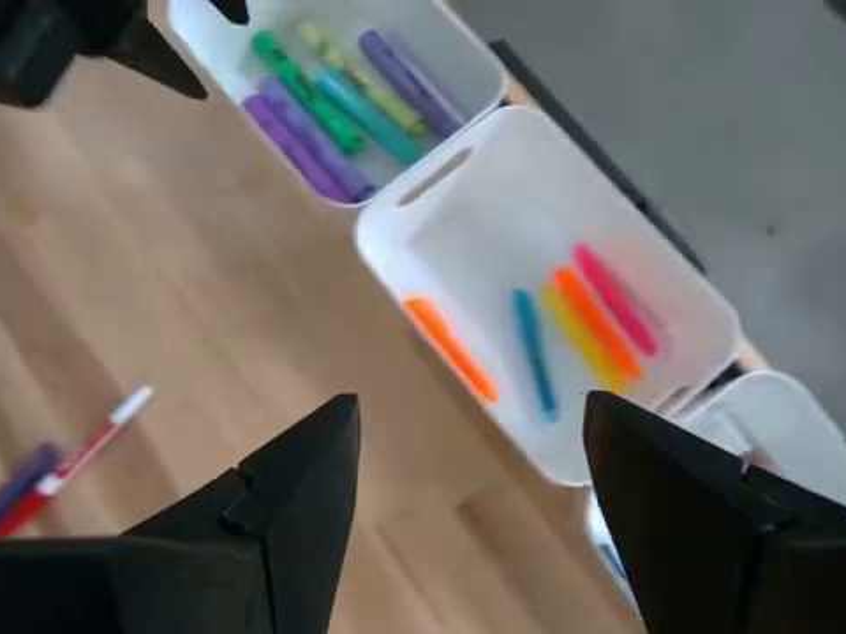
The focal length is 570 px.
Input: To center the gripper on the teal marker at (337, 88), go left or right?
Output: Left
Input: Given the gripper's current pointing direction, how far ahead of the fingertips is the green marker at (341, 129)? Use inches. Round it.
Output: 13 in
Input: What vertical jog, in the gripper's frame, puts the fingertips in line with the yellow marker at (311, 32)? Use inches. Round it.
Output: 4 in up
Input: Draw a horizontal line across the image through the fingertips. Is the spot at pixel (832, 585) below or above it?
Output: Below
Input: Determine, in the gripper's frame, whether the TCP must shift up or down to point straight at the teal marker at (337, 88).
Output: Up
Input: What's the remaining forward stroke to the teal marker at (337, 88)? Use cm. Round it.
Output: 35 cm
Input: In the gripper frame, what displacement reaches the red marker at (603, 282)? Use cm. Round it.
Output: 11 cm right, 6 cm down and 27 cm forward
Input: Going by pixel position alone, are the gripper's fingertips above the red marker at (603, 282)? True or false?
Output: False
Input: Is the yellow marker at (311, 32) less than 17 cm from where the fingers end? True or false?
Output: False
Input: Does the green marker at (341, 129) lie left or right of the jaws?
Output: Left
